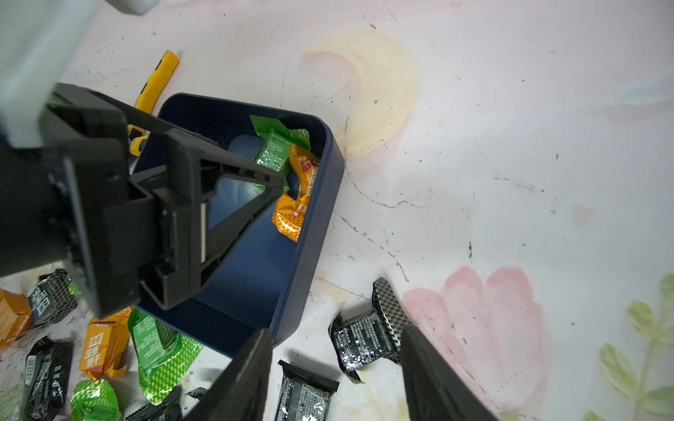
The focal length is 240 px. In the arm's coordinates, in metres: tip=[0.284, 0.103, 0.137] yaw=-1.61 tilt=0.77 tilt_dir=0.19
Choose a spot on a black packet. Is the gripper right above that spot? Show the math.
Black packet: pixel (364, 339)
Going straight down, the gripper lands at: (364, 307)
Offset right in the picture ≈ 0.001 m
Offset up in the picture ≈ -0.021 m
Picture right, in the arm's axes = (cos(yaw), sin(yaw)) = (cos(-1.61), sin(-1.61)) = (-0.039, -0.999)
Picture up, in the arm's axes = (-sin(yaw), cos(yaw)) = (0.999, -0.039)
Move = offset right × picture right + offset up × picture up = 0.001 × (-0.039, -0.999) + (-0.021) × (0.999, -0.039) = (-0.021, 0.000) m
Target = tip + move = (0.284, 0.103) + (-0.021, 0.000) = (0.263, 0.103) m
Distance to move = √((-0.021)² + 0.000²) = 0.021 m
Lined up (within 0.02 m)? 0.021 ≥ 0.02, so no
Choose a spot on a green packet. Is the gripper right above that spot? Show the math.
Green packet: pixel (277, 145)
Going straight down, the gripper lands at: (364, 307)
Offset right in the picture ≈ -0.081 m
Offset up in the picture ≈ 0.145 m
Picture right, in the arm's axes = (cos(yaw), sin(yaw)) = (cos(-1.61), sin(-1.61)) = (-0.039, -0.999)
Picture up, in the arm's axes = (-sin(yaw), cos(yaw)) = (0.999, -0.039)
Move = offset right × picture right + offset up × picture up = -0.081 × (-0.039, -0.999) + 0.145 × (0.999, -0.039) = (0.148, 0.075) m
Target = tip + move = (0.284, 0.103) + (0.148, 0.075) = (0.432, 0.178) m
Distance to move = √(0.148² + 0.075²) = 0.166 m
Lined up (within 0.02 m)? 0.166 ≥ 0.02, so no
